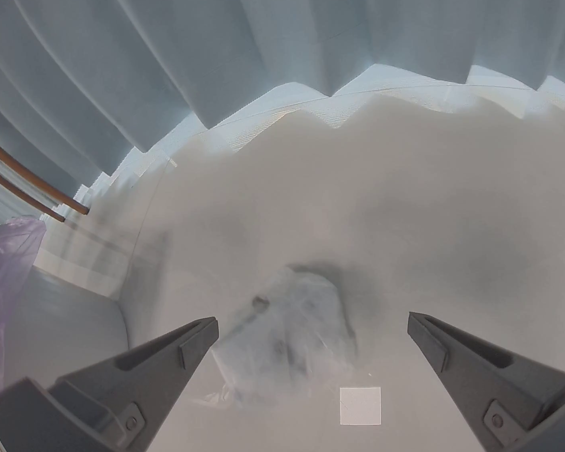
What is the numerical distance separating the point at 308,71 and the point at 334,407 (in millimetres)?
432

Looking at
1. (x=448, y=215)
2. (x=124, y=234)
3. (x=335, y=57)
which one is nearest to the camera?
(x=448, y=215)

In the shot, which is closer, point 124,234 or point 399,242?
point 399,242

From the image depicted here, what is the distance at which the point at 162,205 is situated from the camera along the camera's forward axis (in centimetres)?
35.6

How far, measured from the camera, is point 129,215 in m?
0.397

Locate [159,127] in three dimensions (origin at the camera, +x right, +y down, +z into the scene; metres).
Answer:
(-0.277, -0.212, 0.403)

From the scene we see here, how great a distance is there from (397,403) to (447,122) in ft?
1.051

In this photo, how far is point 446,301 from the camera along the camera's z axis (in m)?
0.138

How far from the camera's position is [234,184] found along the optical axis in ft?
0.978

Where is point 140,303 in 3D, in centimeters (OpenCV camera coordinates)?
(-22.3, 11.9, 28.5)

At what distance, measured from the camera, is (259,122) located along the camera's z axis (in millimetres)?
342

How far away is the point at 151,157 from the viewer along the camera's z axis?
465mm

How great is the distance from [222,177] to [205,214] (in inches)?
2.50

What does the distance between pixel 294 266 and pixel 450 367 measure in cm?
16.7

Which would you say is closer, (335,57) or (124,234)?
(335,57)

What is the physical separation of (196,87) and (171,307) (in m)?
0.329

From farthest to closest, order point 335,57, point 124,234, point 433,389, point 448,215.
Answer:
point 124,234, point 335,57, point 448,215, point 433,389

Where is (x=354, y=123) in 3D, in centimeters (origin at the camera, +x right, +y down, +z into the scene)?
(9.6, -14.3, 25.8)

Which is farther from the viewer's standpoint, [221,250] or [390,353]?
[221,250]

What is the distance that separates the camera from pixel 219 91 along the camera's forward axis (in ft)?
1.009

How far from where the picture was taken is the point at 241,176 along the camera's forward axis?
299mm

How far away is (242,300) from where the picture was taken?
22.0 centimetres

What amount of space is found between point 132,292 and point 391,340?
372 millimetres
